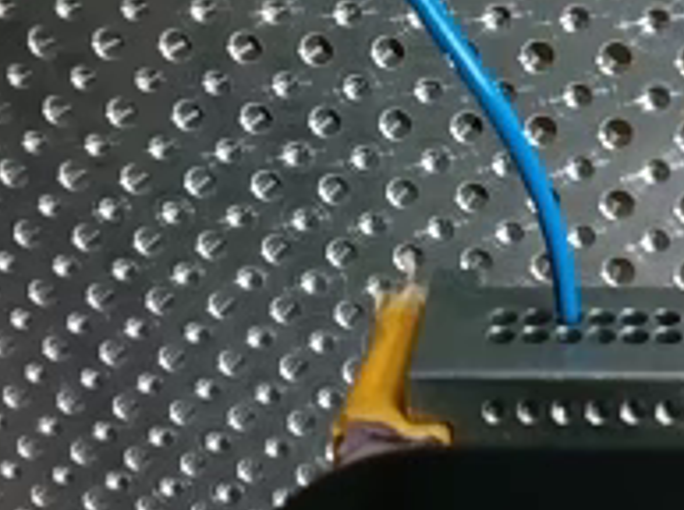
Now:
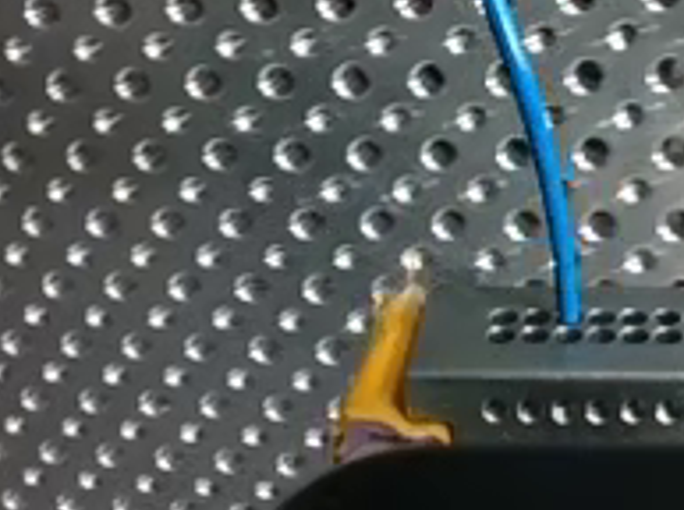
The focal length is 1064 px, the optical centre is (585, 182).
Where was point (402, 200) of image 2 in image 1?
[168, 494]
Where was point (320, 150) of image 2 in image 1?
[104, 452]
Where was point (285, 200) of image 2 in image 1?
[79, 484]
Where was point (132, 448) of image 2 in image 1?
out of view
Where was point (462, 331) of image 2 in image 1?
on the gripper
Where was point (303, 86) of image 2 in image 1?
[89, 407]
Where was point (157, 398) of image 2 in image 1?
out of view
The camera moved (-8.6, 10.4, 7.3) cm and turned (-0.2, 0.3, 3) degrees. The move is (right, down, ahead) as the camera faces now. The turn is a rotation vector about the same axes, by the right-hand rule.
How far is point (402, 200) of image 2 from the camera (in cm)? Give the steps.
Match in image 1: (168, 494)
Lens distortion: small
Without the rotation = (168, 494) rotated by (0.2, -0.3, -3) degrees = (179, 512)
Shift in y = 512 − 200 = 312 px
Pixels from centre = 512 − 182 = 330 px
Depth = (focal length × move down − pixels from centre × move ahead) / shift = (1064 × 10.4 − 330 × 7.3) / 312 = (11065.6 − 2409) / 312 = 8656.6 / 312 = 27.7 cm
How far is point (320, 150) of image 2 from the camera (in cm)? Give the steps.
Match in image 1: (104, 452)
Lens distortion: small
Without the rotation = (104, 452) rotated by (0.2, -0.3, -3) degrees = (112, 474)
Shift in y = 474 − 150 = 324 px
Pixels from centre = 474 − 182 = 292 px
Depth = (focal length × move down − pixels from centre × move ahead) / shift = (1064 × 10.4 − 292 × 7.3) / 324 = (11065.6 − 2131.6) / 324 = 8934 / 324 = 27.6 cm
